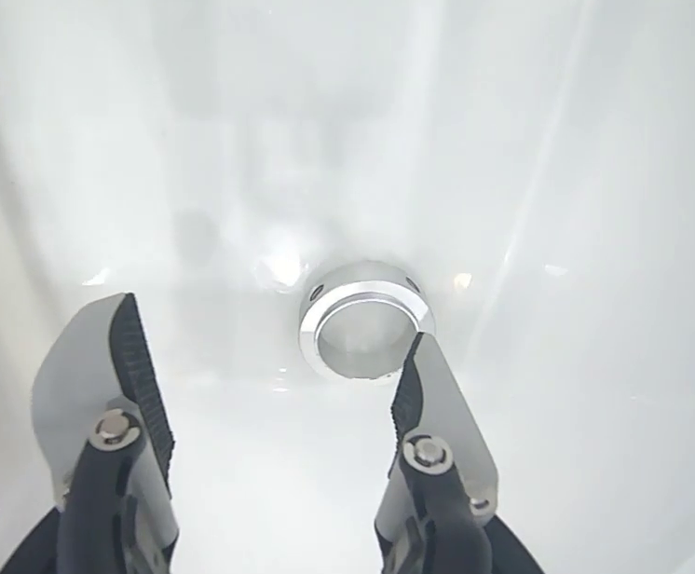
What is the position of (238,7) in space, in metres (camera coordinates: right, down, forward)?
(-0.029, -0.075, 0.123)

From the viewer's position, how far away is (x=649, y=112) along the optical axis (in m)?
0.15

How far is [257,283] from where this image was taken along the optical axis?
165mm

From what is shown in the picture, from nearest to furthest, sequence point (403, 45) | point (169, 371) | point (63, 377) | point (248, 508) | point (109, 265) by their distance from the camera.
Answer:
point (63, 377), point (403, 45), point (109, 265), point (169, 371), point (248, 508)

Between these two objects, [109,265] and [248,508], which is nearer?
[109,265]

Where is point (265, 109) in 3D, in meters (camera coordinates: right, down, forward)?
(-0.024, -0.053, 0.136)

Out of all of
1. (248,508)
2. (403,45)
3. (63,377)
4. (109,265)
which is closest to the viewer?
(63,377)

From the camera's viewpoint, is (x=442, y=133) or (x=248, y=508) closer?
(x=442, y=133)

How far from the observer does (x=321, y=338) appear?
0.550ft

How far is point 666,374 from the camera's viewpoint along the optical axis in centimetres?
20.5

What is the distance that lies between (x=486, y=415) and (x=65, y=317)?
0.19 metres

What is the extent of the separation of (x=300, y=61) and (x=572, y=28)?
0.07 meters

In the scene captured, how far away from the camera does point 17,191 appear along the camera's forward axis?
13.8cm

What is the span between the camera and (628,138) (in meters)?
0.15

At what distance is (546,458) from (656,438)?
2.14 inches

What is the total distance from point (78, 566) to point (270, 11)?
136 mm

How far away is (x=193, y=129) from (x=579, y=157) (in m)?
0.12

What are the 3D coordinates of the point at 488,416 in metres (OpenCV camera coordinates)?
(0.064, 0.059, 0.209)

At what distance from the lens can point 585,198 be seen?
161mm

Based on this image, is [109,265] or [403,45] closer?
[403,45]

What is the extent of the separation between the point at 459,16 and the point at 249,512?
241 millimetres

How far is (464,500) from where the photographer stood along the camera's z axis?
0.08m

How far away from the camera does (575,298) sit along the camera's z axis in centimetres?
18.1
